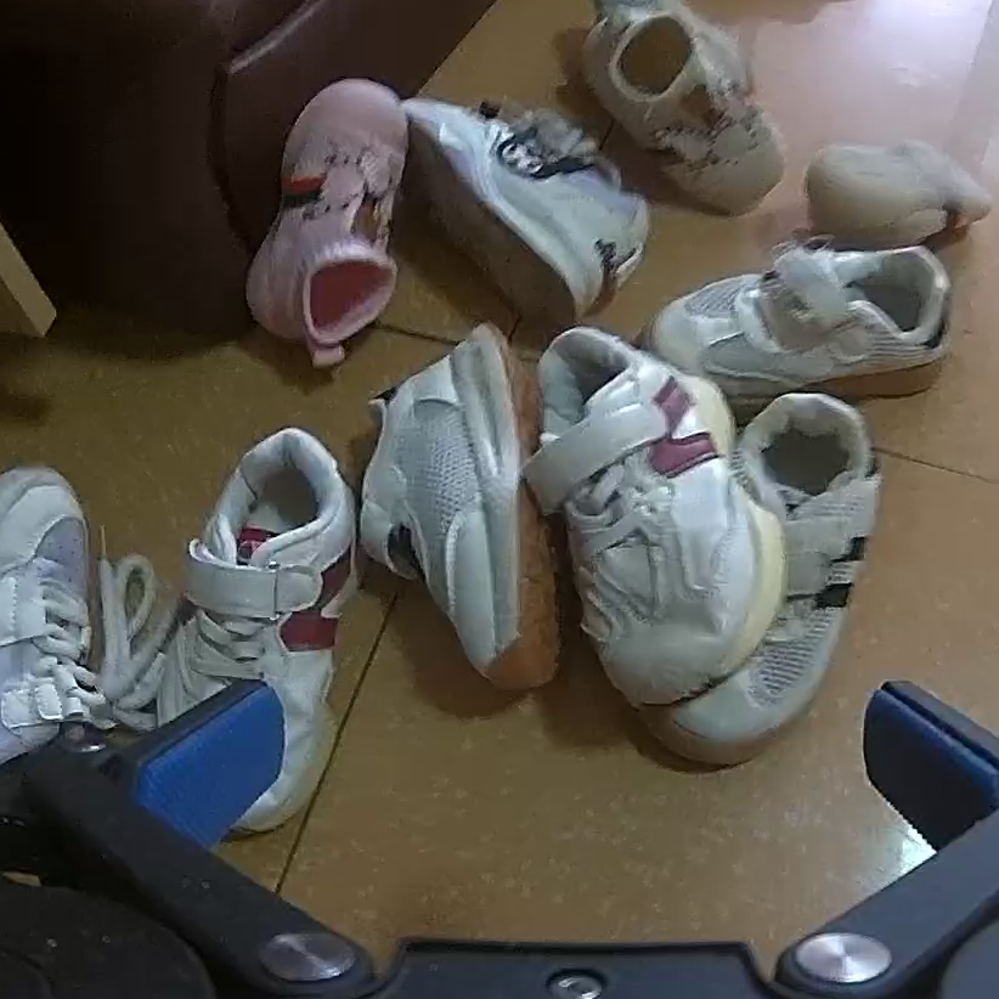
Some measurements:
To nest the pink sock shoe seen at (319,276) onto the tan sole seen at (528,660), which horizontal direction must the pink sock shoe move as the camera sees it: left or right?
right
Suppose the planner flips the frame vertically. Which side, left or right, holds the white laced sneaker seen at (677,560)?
right
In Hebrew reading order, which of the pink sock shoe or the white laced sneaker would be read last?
the pink sock shoe
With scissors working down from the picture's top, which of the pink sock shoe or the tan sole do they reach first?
the pink sock shoe
